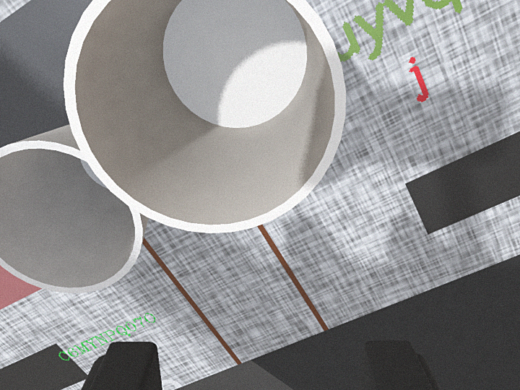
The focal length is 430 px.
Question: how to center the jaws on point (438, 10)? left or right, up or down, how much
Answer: right 0.086m, up 0.077m

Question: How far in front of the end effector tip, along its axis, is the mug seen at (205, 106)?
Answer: 0.154m

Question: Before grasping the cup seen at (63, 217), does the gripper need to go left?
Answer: yes

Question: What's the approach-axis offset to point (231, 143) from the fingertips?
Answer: 0.129m

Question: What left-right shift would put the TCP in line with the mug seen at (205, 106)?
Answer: left 0.028m

